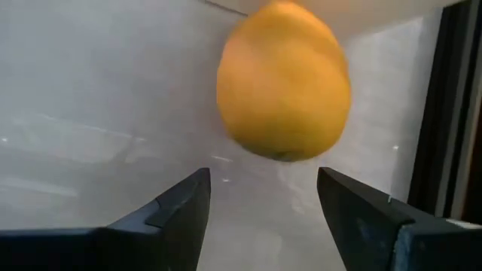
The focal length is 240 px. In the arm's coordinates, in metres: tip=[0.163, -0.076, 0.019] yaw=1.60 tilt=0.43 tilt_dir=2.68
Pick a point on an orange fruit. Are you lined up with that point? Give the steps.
Orange fruit: pixel (284, 79)
Going straight down, the gripper lands at: (254, 169)
Offset right in the image ≈ 0.001 m
Offset up in the image ≈ 0.040 m
Image right, in the arm's axes = (cos(yaw), sin(yaw)) = (cos(1.60), sin(1.60)) = (-0.029, 1.000)
Image up, in the arm's axes = (-sin(yaw), cos(yaw)) = (-1.000, -0.029)
Move = offset right × image right + offset up × image up = 0.001 × (-0.029, 1.000) + 0.040 × (-1.000, -0.029) = (-0.040, 0.000) m
Goal = tip + move = (0.163, -0.076) + (-0.040, 0.000) = (0.123, -0.076) m
Length of the move = √((-0.040)² + 0.000²) = 0.040 m
Lined up (within 0.02 m)? 0.040 ≥ 0.02, so no
